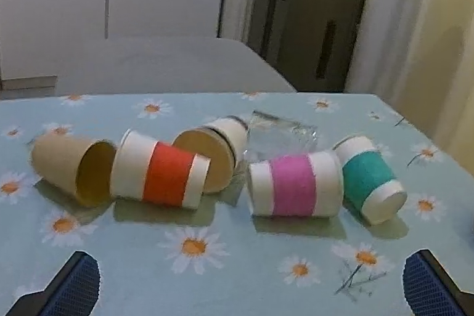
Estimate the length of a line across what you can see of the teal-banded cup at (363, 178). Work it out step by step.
Physical span ≈ 10.6 cm
Edge pixels: (339, 142), (391, 217)
Apparent span = √((391 − 339)² + (217 − 142)²) = 91 px
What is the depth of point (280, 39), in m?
1.266
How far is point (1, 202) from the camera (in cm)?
34.4
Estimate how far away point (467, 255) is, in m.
0.386
